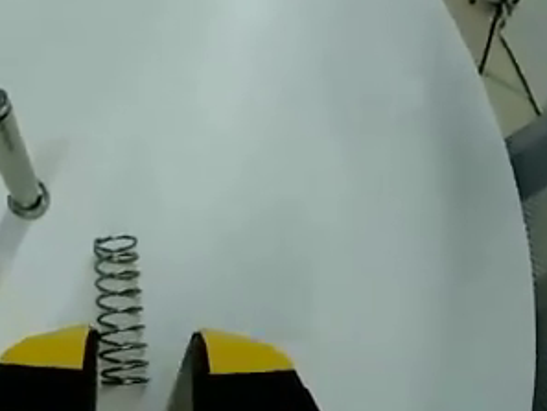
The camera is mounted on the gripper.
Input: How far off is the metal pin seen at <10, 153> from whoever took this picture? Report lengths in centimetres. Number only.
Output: 10
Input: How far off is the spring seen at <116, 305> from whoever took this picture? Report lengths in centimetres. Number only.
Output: 12
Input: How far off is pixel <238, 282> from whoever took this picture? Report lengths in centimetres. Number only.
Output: 14
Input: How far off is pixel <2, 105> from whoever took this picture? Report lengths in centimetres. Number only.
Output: 8
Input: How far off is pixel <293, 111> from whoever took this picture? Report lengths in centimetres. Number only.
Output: 19
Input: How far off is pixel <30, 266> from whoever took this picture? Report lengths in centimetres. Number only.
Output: 12
